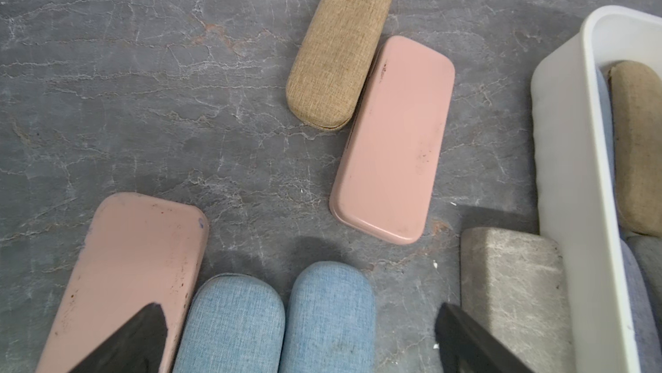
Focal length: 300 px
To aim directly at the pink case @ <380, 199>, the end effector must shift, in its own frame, down.
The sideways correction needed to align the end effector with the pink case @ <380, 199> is 5.7 cm right.
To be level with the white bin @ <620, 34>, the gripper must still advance 22.7 cm.
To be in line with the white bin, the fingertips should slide 29.6 cm right.
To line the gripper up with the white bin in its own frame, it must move 5.1 cm up.
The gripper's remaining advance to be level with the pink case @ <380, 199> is 11.6 cm.
